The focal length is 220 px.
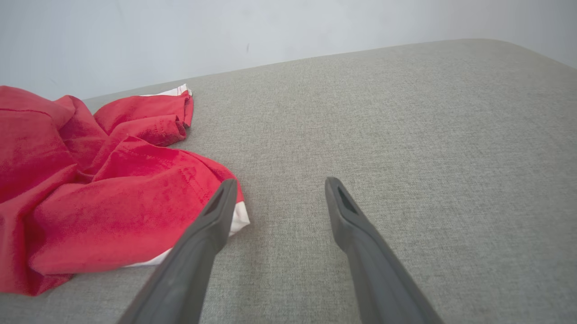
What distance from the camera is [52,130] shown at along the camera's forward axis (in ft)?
0.514

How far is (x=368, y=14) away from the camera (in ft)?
1.576

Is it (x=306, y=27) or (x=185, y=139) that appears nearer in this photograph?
(x=185, y=139)

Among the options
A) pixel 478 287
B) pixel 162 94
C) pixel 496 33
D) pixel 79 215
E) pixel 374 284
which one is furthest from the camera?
pixel 496 33

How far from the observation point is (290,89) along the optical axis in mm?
270

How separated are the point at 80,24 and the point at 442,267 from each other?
2.715 feet

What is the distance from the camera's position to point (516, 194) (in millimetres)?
134

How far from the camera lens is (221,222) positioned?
85mm

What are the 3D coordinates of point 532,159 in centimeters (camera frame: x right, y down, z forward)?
(17.2, -1.5, 15.0)

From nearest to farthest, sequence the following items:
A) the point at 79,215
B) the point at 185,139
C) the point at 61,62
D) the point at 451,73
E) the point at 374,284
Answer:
the point at 374,284, the point at 79,215, the point at 185,139, the point at 451,73, the point at 61,62

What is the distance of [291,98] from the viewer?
25.2 centimetres

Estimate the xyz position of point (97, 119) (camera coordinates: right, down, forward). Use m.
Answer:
(-0.231, -0.073, 0.253)

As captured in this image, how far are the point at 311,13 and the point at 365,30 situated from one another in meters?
0.130

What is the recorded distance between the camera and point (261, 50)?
540mm

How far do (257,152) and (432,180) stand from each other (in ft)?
0.441

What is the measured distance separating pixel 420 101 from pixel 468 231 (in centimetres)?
14.1

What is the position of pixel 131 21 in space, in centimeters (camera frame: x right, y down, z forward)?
(-37.9, -37.7, 49.9)

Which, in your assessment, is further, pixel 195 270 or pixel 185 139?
pixel 185 139

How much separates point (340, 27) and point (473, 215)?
1.724 feet

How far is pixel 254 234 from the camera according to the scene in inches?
5.61

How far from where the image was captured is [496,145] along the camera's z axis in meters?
0.163

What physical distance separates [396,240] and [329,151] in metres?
0.084

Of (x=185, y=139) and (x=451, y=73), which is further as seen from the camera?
(x=451, y=73)
